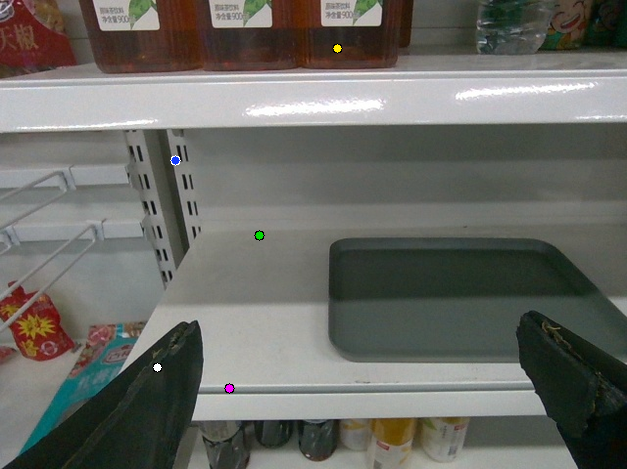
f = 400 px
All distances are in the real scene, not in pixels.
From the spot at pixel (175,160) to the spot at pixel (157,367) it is 0.61 m.
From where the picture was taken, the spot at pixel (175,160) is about 0.63 m away.
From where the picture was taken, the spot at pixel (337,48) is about 0.26 m away.
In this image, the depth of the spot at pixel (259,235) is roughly 0.68 m.
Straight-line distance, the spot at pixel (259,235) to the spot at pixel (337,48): 0.45 m.
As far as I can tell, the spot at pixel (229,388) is 0.40 m from the camera.
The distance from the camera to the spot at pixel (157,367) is 0.08 m.
